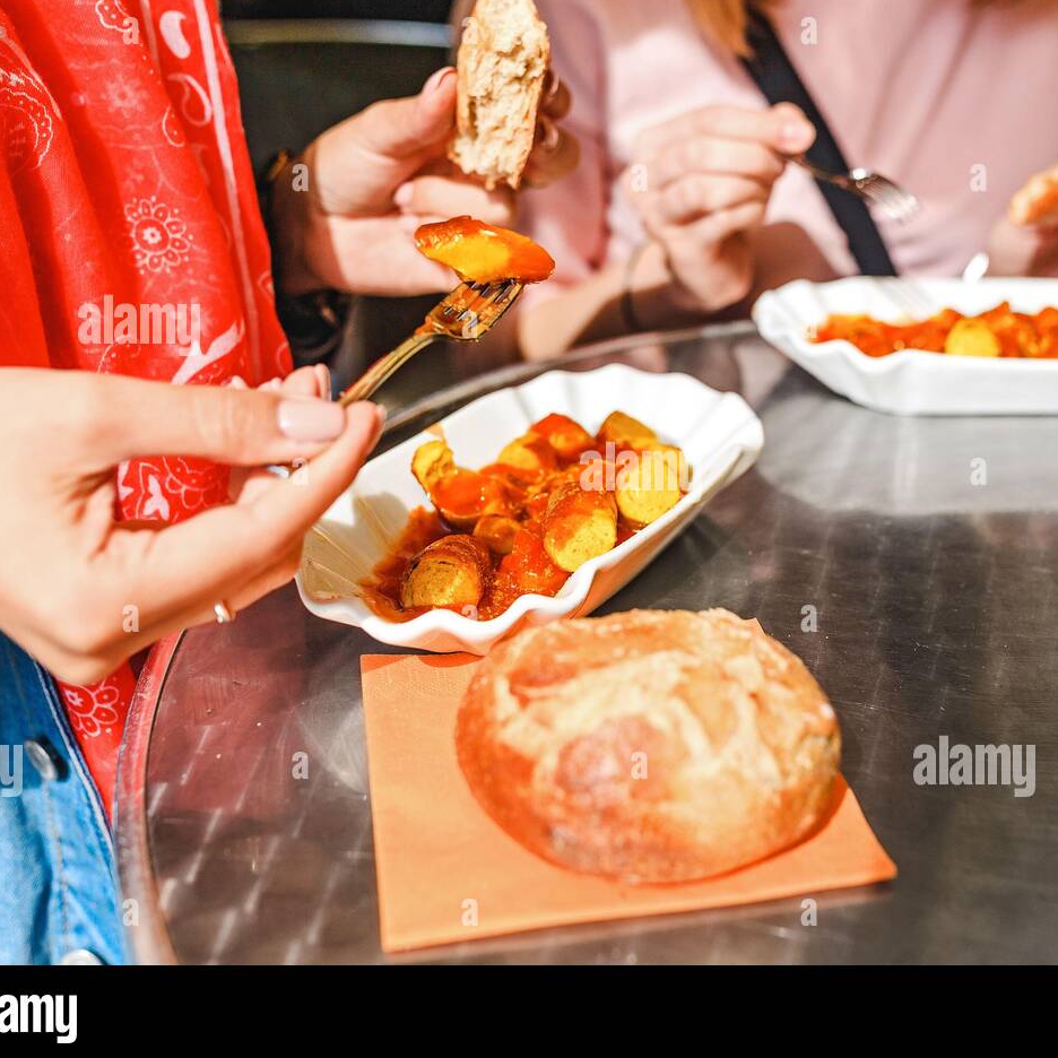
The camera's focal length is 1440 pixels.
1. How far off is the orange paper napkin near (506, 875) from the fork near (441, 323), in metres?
0.180 m
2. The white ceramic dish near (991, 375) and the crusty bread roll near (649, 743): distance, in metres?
0.292 m
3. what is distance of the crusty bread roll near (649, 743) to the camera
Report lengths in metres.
0.385 m
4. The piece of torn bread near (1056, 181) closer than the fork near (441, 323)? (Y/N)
N
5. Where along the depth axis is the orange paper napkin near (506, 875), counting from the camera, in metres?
0.390 m
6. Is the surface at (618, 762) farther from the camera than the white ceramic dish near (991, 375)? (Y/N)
N
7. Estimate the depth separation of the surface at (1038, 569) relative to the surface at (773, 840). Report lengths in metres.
0.137 m
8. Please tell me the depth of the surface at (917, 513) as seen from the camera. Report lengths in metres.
0.561 m
